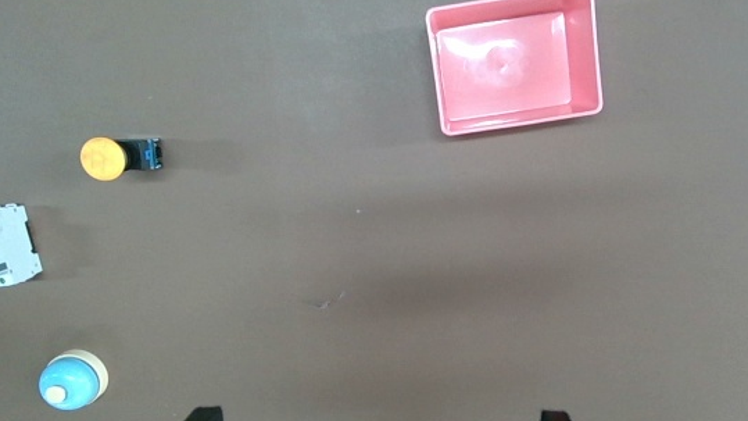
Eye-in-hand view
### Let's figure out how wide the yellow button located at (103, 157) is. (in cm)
Around 3.9 cm

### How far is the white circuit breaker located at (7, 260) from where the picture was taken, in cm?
Around 53.3 cm

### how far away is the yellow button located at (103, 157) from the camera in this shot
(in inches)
Around 18.7 in

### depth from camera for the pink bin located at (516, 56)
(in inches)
Around 20.8 in

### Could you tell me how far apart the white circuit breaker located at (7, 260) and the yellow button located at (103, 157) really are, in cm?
Around 17.3 cm

